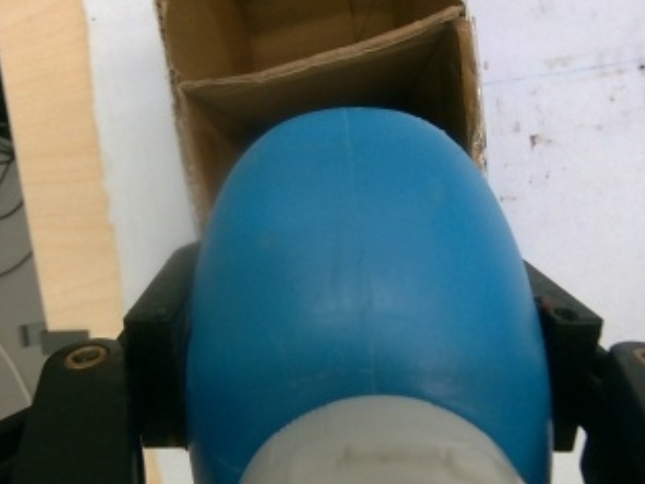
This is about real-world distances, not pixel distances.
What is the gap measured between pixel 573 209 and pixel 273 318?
0.294 m

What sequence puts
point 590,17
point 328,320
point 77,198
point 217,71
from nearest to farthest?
point 328,320
point 217,71
point 590,17
point 77,198

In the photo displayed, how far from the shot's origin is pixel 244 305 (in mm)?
72

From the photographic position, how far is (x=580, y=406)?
0.079m

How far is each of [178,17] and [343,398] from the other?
15.1 centimetres

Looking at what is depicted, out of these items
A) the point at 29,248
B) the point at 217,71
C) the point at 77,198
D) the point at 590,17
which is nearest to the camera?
the point at 217,71

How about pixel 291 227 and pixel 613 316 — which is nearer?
pixel 291 227

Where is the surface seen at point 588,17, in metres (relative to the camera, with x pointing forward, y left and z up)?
(0.291, -0.168, 0.142)

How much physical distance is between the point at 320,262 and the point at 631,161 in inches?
12.07

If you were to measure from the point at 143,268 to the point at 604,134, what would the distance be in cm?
33.2

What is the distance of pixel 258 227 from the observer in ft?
0.253

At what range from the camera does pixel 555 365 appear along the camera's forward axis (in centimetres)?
7.9

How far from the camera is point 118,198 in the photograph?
326 millimetres

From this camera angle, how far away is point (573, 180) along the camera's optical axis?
302 mm

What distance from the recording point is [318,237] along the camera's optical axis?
0.074m

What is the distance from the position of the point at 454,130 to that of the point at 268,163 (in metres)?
0.099

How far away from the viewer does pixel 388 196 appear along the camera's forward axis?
0.078 meters

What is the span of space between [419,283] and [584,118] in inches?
11.30

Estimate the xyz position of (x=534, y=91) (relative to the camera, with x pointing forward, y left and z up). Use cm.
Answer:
(29.8, -13.8, 9.8)

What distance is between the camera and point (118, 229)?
329 mm

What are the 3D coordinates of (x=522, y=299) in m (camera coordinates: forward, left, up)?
(0.078, -0.034, -0.010)

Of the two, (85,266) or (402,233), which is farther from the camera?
(85,266)

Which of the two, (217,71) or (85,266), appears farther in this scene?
(85,266)
